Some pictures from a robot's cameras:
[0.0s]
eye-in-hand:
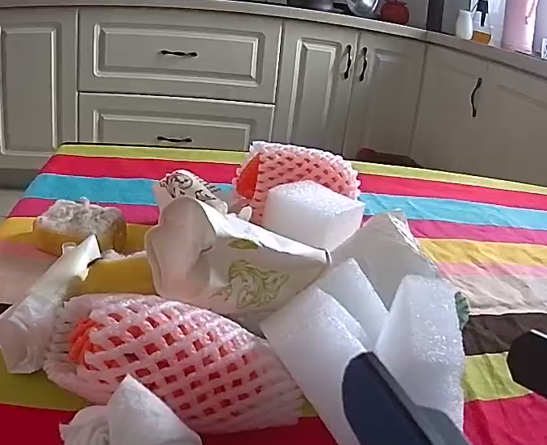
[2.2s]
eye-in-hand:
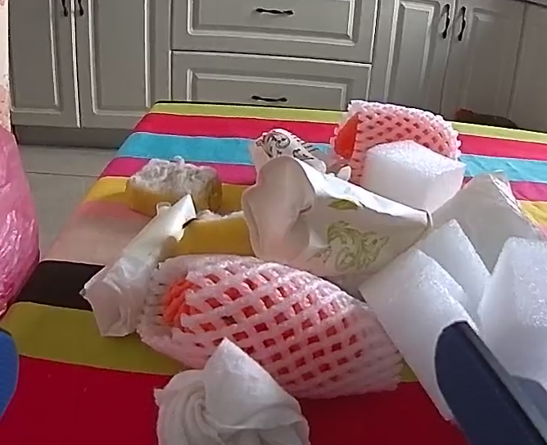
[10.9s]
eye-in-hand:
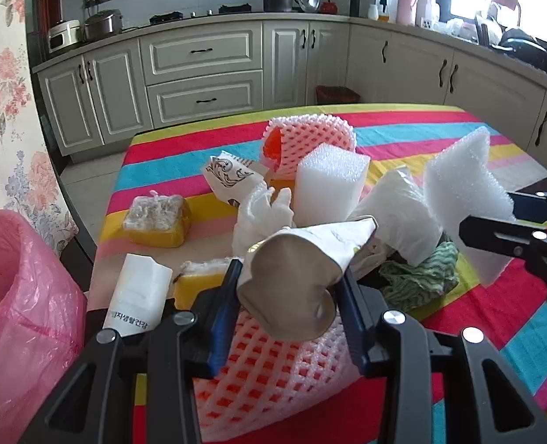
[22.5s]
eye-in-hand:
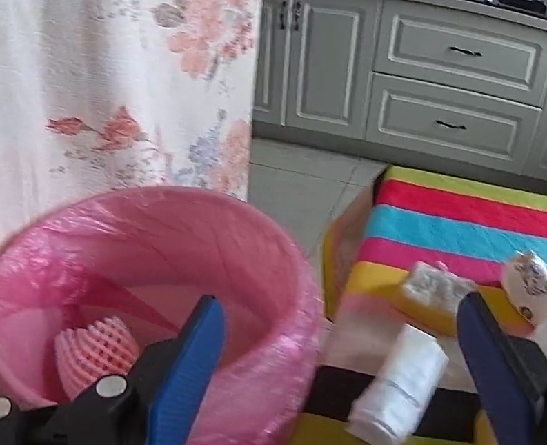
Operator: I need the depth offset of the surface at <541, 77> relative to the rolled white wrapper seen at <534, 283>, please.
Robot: 1.1 meters.
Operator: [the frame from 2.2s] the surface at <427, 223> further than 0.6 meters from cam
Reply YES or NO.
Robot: NO
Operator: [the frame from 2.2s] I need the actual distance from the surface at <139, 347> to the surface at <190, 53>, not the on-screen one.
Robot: I get 1.7 meters.
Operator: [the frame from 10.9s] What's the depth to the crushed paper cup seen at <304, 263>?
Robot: Approximately 0.1 meters.
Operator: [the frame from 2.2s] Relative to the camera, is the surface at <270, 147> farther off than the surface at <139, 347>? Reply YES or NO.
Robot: YES
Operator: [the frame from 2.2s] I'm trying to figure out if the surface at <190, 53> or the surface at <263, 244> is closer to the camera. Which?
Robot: The surface at <263, 244> is the nearer one.
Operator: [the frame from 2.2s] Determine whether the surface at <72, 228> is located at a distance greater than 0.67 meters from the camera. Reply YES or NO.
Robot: NO
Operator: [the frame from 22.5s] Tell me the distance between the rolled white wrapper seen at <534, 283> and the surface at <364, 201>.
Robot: Approximately 0.4 meters.
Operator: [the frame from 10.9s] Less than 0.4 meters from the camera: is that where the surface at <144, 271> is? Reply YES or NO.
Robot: YES
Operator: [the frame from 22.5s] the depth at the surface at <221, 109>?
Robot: 0.6 meters from the camera.
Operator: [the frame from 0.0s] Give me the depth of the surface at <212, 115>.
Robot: Close to 1.8 meters.
